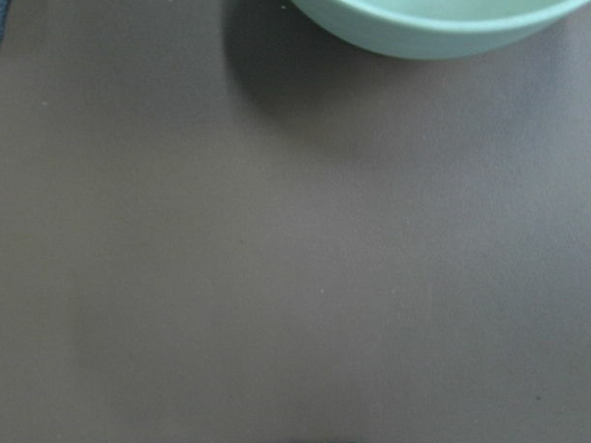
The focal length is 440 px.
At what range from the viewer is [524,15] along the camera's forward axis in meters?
0.117

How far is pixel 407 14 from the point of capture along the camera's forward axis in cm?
17.3

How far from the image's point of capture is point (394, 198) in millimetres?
168

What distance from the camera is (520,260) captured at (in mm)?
165

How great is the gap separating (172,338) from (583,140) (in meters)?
0.173

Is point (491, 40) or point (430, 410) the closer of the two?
point (491, 40)

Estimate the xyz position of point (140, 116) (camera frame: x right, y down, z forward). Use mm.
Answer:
(-60, -41, 173)

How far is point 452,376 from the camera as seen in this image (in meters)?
0.161

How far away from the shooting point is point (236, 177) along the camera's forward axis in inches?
6.69

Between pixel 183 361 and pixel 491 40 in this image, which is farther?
pixel 183 361

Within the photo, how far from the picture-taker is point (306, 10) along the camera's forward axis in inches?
5.44

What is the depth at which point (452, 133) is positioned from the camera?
171 millimetres

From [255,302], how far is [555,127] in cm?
13.3

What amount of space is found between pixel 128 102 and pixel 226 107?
3.8cm

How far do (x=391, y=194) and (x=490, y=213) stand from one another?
0.124 feet

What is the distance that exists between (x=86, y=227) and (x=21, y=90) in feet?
0.201

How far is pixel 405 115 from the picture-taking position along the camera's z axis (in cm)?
17.2

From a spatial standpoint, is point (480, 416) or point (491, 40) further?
point (480, 416)

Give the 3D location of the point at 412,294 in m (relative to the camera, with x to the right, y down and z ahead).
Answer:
(0.043, 0.027, 0.164)

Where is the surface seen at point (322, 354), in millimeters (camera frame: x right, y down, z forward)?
(10, 48, 162)

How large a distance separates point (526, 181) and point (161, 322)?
5.77 inches
